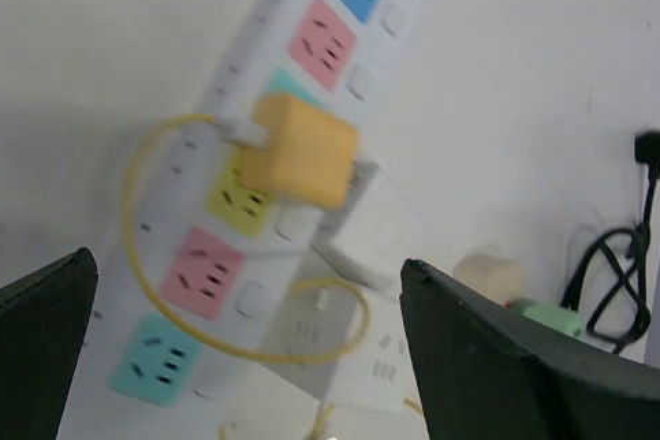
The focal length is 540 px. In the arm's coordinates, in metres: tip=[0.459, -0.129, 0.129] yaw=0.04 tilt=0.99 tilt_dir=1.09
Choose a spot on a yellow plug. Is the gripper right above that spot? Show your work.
Yellow plug: pixel (304, 163)
Going straight down, the gripper lands at: (104, 227)
Offset right in the image ≈ 0.065 m
Offset up in the image ≈ 0.029 m
Image right, in the arm's axes = (cos(yaw), sin(yaw)) = (cos(0.04), sin(0.04)) = (0.999, 0.040)
Image up, in the arm's axes = (-sin(yaw), cos(yaw)) = (-0.040, 0.999)
Move = offset right × image right + offset up × image up = 0.065 × (0.999, 0.040) + 0.029 × (-0.040, 0.999) = (0.064, 0.032) m
Target = tip + move = (0.459, -0.129) + (0.064, 0.032) = (0.523, -0.097) m
Distance to move = √(0.064² + 0.032²) = 0.072 m
Lined up (within 0.02 m)? 0.072 ≥ 0.02, so no
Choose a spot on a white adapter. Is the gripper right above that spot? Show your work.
White adapter: pixel (370, 379)
Going straight down, the gripper lands at: (104, 227)
Offset right in the image ≈ 0.115 m
Offset up in the image ≈ -0.079 m
Image right, in the arm's axes = (cos(yaw), sin(yaw)) = (cos(0.04), sin(0.04)) = (0.999, 0.040)
Image up, in the arm's axes = (-sin(yaw), cos(yaw)) = (-0.040, 0.999)
Move = offset right × image right + offset up × image up = 0.115 × (0.999, 0.040) + (-0.079) × (-0.040, 0.999) = (0.118, -0.074) m
Target = tip + move = (0.459, -0.129) + (0.118, -0.074) = (0.577, -0.203) m
Distance to move = √(0.118² + (-0.074)²) = 0.139 m
Lined up (within 0.02 m)? 0.139 ≥ 0.02, so no
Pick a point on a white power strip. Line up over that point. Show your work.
White power strip: pixel (321, 36)
Going straight down, the gripper lands at: (104, 227)
Offset right in the image ≈ 0.097 m
Offset up in the image ≈ 0.091 m
Image right, in the arm's axes = (cos(yaw), sin(yaw)) = (cos(0.04), sin(0.04)) = (0.999, 0.040)
Image up, in the arm's axes = (-sin(yaw), cos(yaw)) = (-0.040, 0.999)
Move = offset right × image right + offset up × image up = 0.097 × (0.999, 0.040) + 0.091 × (-0.040, 0.999) = (0.093, 0.095) m
Target = tip + move = (0.459, -0.129) + (0.093, 0.095) = (0.552, -0.034) m
Distance to move = √(0.093² + 0.095²) = 0.133 m
Lined up to begin with (within 0.02 m)? 0.133 ≥ 0.02, so no
